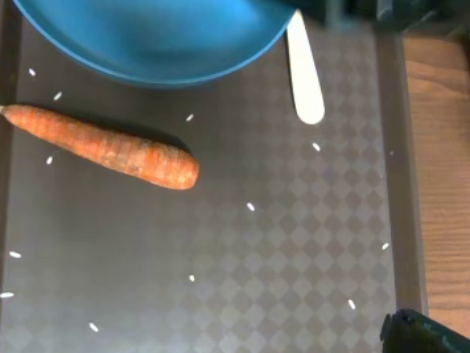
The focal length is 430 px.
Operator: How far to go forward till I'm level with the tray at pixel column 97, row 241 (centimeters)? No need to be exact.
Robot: The tray at pixel column 97, row 241 is 16 centimeters ahead.
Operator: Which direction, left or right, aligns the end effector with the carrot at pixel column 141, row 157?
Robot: Left, no doubt.
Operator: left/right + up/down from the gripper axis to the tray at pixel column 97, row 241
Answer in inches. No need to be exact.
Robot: Aligning the claw with the tray at pixel column 97, row 241 in the gripper's own frame takes 2 inches left and 3 inches down.
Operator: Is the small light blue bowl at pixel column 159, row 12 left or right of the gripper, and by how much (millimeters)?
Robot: It comes to 16 millimeters left.
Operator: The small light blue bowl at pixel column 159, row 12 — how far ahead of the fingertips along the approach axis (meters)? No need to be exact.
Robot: About 0.26 meters along the axis.
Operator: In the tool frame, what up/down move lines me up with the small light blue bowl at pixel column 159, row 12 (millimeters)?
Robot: Go 46 millimeters up.
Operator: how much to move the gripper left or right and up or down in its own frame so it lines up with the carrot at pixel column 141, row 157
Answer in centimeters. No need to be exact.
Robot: The gripper should go 2 centimeters left and 3 centimeters down.
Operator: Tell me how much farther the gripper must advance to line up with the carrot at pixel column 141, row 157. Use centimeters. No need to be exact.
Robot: 18 centimeters.
